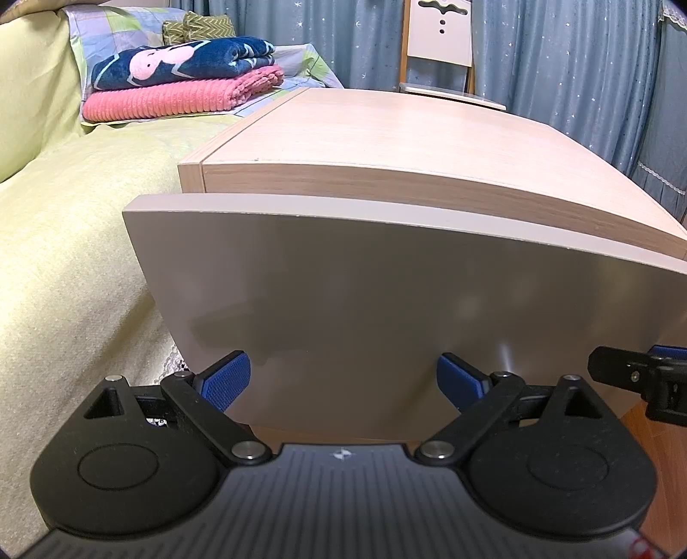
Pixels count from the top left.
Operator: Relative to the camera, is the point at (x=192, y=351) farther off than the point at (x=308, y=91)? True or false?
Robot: False.
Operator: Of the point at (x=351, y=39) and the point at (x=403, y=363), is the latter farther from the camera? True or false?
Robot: False.
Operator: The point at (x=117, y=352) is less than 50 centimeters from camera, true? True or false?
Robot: True.
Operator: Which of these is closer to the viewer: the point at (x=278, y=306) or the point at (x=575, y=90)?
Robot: The point at (x=278, y=306).
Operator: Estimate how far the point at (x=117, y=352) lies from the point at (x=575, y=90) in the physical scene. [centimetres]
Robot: 190.4 centimeters.
